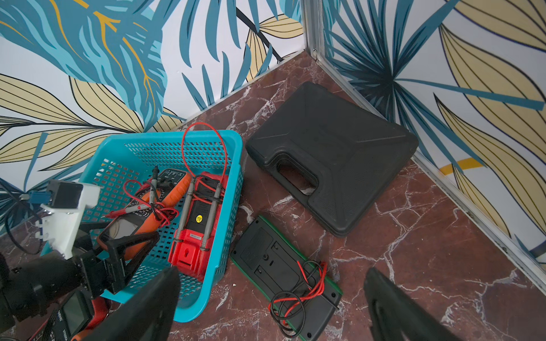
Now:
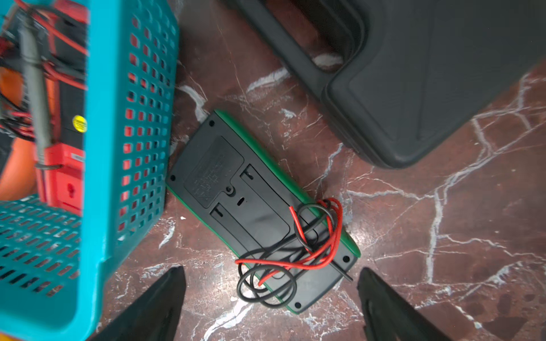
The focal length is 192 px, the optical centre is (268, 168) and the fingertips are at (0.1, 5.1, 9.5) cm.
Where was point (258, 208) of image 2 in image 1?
[281, 266]
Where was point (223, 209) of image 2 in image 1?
[261, 269]
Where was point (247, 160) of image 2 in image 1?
[275, 239]
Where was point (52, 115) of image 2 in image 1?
[187, 215]
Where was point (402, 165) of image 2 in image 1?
[343, 232]
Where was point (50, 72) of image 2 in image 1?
[195, 197]
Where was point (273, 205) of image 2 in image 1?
[289, 264]
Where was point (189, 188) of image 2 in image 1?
[243, 257]
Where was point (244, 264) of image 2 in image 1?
[274, 304]
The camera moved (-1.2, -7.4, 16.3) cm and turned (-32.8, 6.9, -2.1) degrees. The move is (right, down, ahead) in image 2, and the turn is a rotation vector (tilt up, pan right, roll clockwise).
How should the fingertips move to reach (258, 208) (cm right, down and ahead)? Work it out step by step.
Same point in image 1: (281, 266)
Lens distortion: small, but non-square pixels can throw off triangulation
Depth ~ 16.5 cm
Right of the camera = (x - centre x) * depth / focal length = (258 - 268) * 16.5 / 192 = -0.9 cm
Down from the camera = (y - centre y) * depth / focal length = (208 - 168) * 16.5 / 192 = 3.4 cm
Offset = (right, down, depth) - fingertips = (-0.9, 3.4, 16.5) - (0.1, 5.1, 9.5) = (-1.0, -1.7, 7.0) cm
Between the fingers? no
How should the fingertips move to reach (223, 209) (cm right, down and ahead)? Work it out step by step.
Same point in image 1: (261, 269)
Lens distortion: small, but non-square pixels can throw off triangulation
Depth ~ 17.2 cm
Right of the camera ~ -4.0 cm
Down from the camera ~ 3.5 cm
Offset = (right, down, depth) - fingertips = (-4.0, 3.5, 17.2) - (0.1, 5.1, 9.5) = (-4.1, -1.6, 7.7) cm
Between the fingers? no
